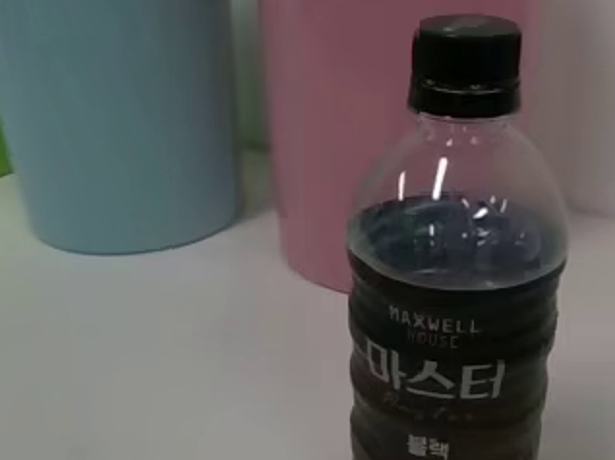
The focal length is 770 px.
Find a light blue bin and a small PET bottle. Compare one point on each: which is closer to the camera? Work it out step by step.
Light blue bin: pixel (113, 47), depth ~ 42.1 cm
Small PET bottle: pixel (457, 329), depth ~ 21.8 cm
Compare the depths: 21.8 < 42.1
Answer: small PET bottle
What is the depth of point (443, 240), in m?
0.212
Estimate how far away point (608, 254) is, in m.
0.494
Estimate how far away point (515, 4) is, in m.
0.379
